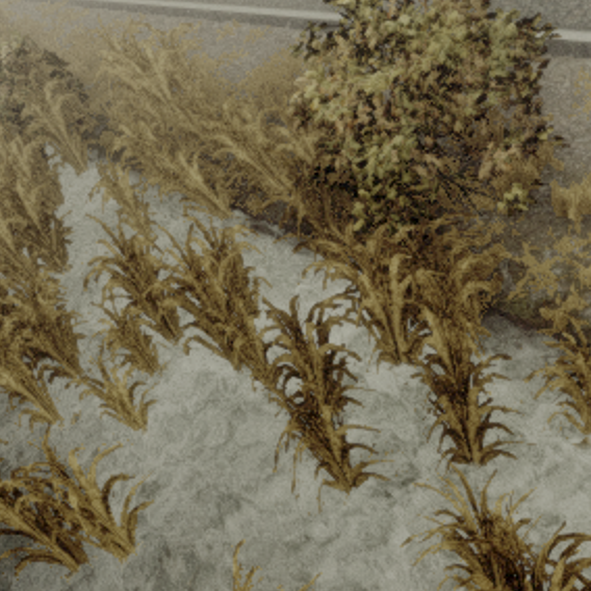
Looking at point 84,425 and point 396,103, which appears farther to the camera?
point 84,425

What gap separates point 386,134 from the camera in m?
6.17

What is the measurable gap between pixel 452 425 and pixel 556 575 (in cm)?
159

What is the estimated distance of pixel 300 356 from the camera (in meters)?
5.62

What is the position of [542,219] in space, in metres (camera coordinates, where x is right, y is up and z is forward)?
(2.33, 0.74, 6.75)

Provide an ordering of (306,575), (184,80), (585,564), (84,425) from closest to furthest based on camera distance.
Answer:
(585,564) → (306,575) → (84,425) → (184,80)

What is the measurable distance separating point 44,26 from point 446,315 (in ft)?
51.9

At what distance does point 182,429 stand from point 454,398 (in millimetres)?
2974

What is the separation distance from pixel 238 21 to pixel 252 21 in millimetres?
426

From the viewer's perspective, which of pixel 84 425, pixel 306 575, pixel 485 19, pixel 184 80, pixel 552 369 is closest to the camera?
pixel 552 369

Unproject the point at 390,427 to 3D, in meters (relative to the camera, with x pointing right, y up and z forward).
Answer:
(0.80, -1.17, 6.09)

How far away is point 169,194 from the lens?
9.73 metres

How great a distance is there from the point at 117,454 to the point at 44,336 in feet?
4.89

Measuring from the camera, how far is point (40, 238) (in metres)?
8.86

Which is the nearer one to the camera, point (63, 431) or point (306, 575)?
point (306, 575)

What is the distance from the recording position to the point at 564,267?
630cm

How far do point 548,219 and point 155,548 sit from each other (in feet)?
15.8

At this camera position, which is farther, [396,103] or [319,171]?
[319,171]

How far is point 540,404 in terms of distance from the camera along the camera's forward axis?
5854 millimetres

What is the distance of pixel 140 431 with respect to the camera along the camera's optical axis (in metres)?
6.75

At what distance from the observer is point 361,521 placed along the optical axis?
18.2 feet

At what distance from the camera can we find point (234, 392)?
6.87 m

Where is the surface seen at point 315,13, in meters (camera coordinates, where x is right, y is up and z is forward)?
(0.27, 4.80, 11.38)
